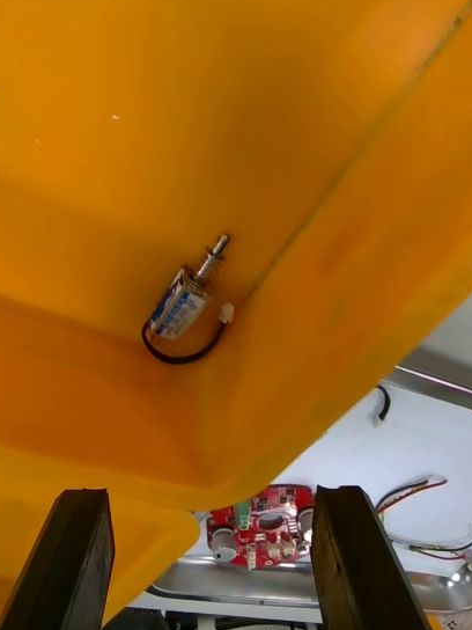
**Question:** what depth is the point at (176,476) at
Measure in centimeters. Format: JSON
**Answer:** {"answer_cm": 17.8}

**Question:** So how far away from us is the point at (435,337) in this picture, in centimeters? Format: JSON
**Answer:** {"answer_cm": 24.6}

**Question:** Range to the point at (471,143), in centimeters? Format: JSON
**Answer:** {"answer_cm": 13.0}

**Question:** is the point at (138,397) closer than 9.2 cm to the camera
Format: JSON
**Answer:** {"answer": false}

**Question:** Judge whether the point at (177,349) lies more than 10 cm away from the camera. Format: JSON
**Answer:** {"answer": true}

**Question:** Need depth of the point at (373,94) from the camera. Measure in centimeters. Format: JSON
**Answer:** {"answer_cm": 15.7}

